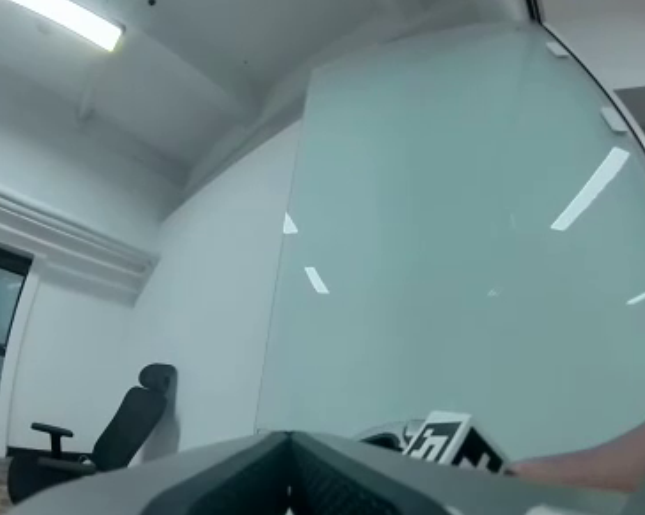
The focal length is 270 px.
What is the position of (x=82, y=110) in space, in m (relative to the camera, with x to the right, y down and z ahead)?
(-2.202, -1.530, 1.883)

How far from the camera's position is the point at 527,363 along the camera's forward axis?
1.150 ft

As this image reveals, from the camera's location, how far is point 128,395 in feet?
3.995

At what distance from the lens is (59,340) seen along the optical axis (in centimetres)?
154.0

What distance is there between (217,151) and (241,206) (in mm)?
1333

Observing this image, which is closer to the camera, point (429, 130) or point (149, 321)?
point (429, 130)

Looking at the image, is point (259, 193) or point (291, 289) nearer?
point (291, 289)

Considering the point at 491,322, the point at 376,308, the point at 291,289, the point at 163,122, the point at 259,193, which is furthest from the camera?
the point at 163,122

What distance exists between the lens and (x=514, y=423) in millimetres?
320

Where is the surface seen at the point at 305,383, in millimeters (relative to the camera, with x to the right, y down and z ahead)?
(-32, 260, 512)

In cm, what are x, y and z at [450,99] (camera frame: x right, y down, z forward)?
(32.7, -40.7, 63.0)

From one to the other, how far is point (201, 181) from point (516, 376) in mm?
2633

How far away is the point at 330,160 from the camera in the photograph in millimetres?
750

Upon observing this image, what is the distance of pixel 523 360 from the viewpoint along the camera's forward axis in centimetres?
35.6

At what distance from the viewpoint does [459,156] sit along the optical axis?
55.6 cm

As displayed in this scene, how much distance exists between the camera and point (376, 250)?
22.18 inches

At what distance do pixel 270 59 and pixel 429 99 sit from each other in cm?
184.9

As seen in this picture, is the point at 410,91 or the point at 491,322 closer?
the point at 491,322

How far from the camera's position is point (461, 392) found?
0.380 metres

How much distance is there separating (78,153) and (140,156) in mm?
638

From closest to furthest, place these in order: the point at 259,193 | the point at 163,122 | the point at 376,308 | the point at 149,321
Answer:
1. the point at 376,308
2. the point at 259,193
3. the point at 149,321
4. the point at 163,122

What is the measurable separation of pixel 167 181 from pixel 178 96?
0.938 m

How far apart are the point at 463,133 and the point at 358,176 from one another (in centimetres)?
26.3
